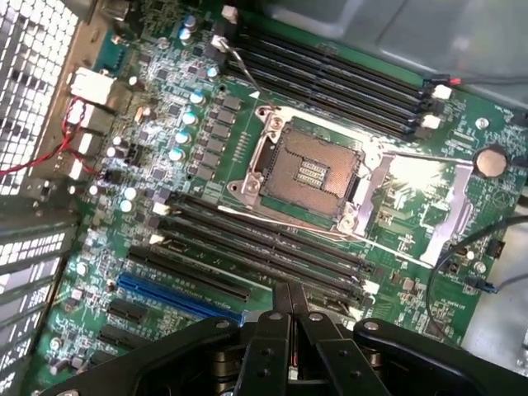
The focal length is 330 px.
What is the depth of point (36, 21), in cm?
16.4
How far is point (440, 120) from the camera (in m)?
0.21
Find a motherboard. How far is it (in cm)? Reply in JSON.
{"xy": [331, 176], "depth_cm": 22.6}
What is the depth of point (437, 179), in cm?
22.4
